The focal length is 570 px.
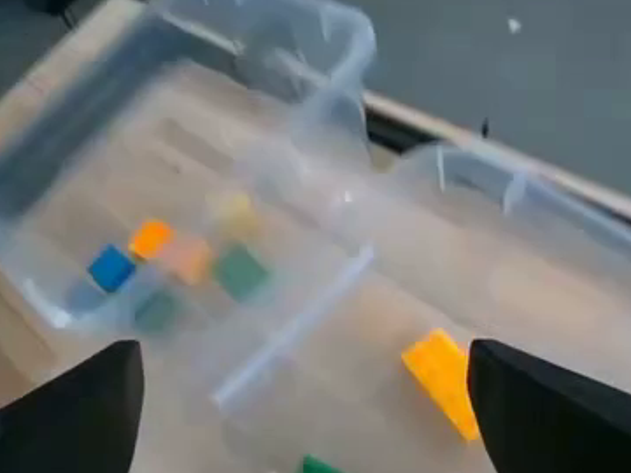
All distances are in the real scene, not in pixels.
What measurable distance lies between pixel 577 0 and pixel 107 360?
1924 mm

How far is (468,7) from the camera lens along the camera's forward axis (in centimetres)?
181.1

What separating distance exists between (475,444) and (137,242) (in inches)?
12.09

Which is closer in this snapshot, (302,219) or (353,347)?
(353,347)

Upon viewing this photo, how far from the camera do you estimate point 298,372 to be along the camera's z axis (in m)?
0.401

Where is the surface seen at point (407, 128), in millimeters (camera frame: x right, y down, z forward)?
(73, -87, 479)

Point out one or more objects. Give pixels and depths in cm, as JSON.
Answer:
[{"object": "orange block", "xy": [440, 379], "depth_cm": 36.0}]

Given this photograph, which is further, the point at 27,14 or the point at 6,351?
the point at 27,14

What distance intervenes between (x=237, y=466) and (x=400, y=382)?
0.123 m

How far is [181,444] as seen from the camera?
391 mm

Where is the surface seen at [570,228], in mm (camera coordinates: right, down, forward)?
(175, -5, 414)

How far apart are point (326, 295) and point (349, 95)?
0.137 metres

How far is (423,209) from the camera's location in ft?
1.471

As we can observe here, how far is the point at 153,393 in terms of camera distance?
417mm

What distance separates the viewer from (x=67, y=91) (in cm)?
42.6

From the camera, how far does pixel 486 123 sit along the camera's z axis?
1.567 metres

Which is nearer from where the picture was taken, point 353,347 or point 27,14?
point 353,347

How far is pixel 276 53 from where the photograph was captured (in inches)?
16.86
